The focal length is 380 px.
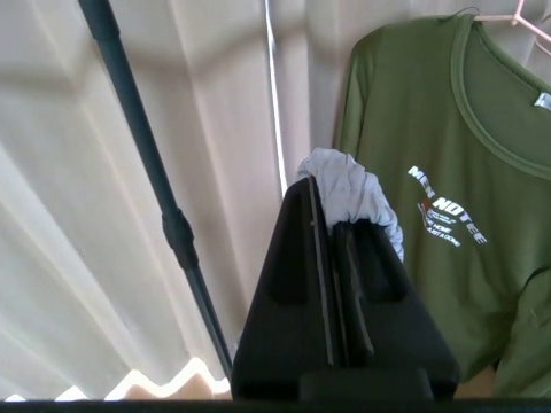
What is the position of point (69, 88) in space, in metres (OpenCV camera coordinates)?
(-0.287, -0.164, 0.534)

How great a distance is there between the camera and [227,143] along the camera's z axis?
0.626 meters

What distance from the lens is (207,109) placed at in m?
0.596

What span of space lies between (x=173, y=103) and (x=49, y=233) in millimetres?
330

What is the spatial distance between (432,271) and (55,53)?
61.5cm

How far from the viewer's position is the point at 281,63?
49.9 cm

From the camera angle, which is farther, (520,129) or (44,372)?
(44,372)

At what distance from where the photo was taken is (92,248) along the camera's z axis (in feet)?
2.324

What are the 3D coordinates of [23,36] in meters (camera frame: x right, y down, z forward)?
(-0.307, -0.208, 0.469)

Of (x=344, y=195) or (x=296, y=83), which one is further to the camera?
(x=296, y=83)

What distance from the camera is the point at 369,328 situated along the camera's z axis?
76mm

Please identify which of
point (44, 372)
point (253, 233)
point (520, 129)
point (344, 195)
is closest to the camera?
point (344, 195)

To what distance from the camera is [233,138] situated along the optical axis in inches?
24.08

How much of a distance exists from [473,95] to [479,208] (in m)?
0.144

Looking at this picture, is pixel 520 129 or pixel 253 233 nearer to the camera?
pixel 520 129

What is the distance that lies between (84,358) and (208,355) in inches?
13.08

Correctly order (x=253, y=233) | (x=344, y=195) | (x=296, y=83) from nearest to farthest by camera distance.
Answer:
(x=344, y=195) < (x=296, y=83) < (x=253, y=233)

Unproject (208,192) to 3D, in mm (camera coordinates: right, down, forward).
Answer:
(-127, -28, 712)

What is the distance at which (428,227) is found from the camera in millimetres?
544

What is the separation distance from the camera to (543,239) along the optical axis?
40.7 centimetres

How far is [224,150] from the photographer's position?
2.103 feet

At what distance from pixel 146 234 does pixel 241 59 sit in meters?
0.426
